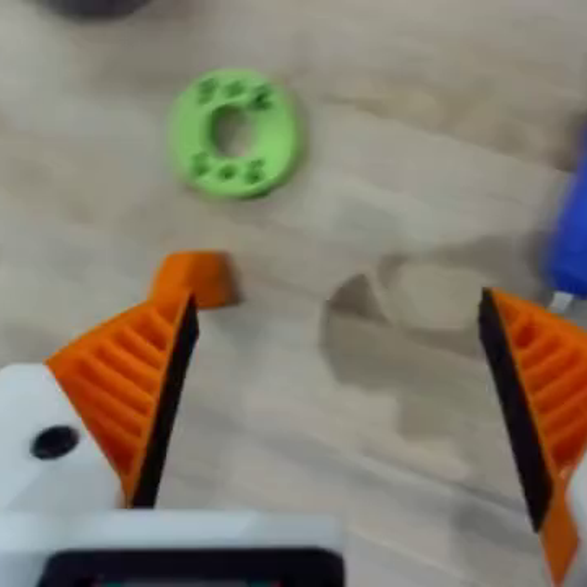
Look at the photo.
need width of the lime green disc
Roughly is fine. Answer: About 90 mm, judging by the image.
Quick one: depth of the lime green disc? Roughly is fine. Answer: I'd say 401 mm.
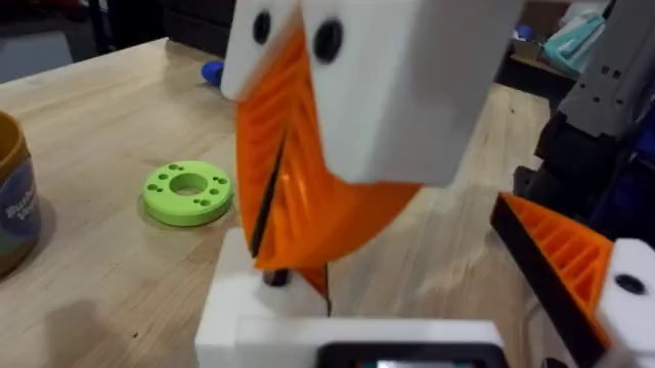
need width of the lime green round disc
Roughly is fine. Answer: About 86 mm, judging by the image.
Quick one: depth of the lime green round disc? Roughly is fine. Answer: I'd say 412 mm.
